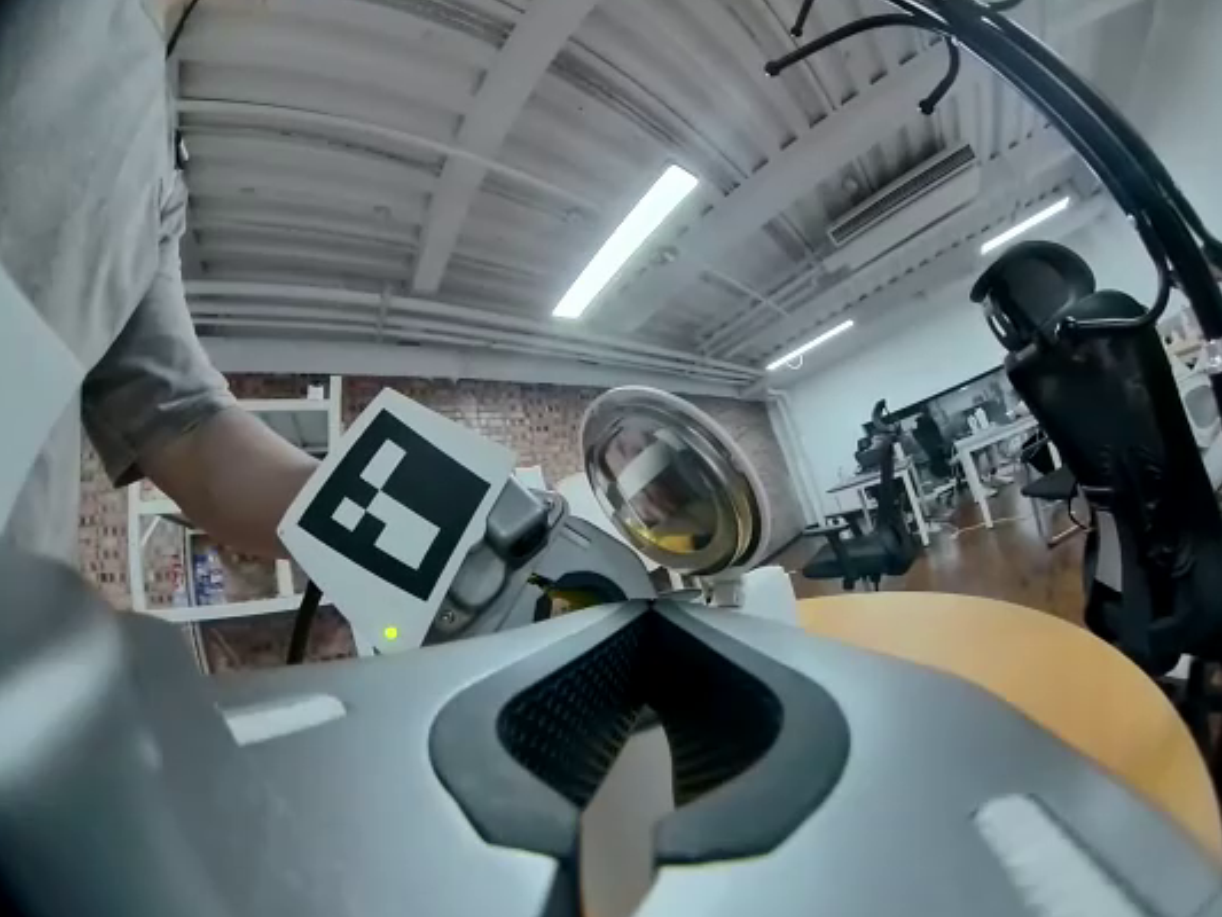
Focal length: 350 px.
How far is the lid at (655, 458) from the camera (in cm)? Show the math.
Actual size ≈ 12.0 cm
Opposite edges: (606, 393), (737, 567)
Size in the image = √((737 - 606)² + (567 - 393)²) = 218 px
Depth = focal length · actual size / size in the image = 350 · 12.0 / 218 = 19.3 cm
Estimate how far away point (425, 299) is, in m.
1.96
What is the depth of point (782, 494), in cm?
489.8
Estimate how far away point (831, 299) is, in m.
3.97
